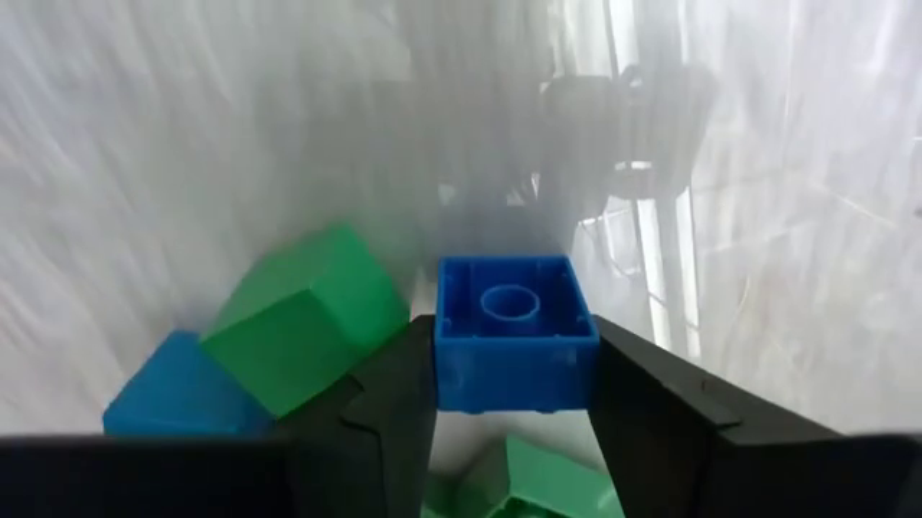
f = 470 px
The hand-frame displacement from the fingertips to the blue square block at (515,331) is 1 mm right, 9 mm up and 12 mm back.
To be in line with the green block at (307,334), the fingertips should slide 41 mm left.
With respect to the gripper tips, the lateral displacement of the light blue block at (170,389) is 79 mm left.
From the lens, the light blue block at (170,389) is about 110 mm away.
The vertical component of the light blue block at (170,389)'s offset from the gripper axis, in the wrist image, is 12 mm down.
